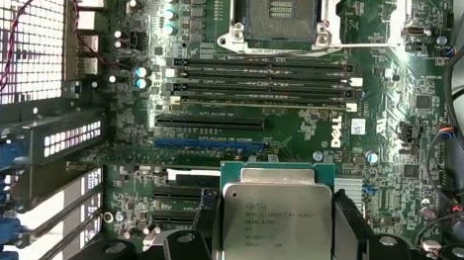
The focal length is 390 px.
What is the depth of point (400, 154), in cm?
32.6
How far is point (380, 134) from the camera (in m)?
0.327
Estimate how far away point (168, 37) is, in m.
0.329
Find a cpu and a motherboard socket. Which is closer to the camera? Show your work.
Cpu: pixel (278, 228), depth ≈ 15.2 cm
Motherboard socket: pixel (279, 7), depth ≈ 32.4 cm
Depths: 15.2 < 32.4
Closer: cpu
